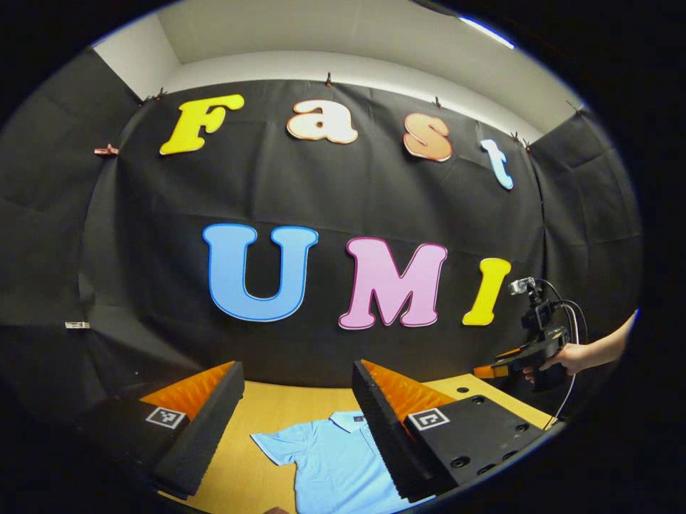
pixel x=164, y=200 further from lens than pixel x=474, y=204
nope
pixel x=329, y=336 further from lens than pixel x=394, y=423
yep
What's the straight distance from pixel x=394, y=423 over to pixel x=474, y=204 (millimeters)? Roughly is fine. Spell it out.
eight hundred eighty-two millimetres
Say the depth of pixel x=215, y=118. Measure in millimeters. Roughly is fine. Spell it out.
five hundred ninety-nine millimetres
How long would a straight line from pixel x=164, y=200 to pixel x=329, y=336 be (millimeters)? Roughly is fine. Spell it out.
seven hundred fifty-one millimetres
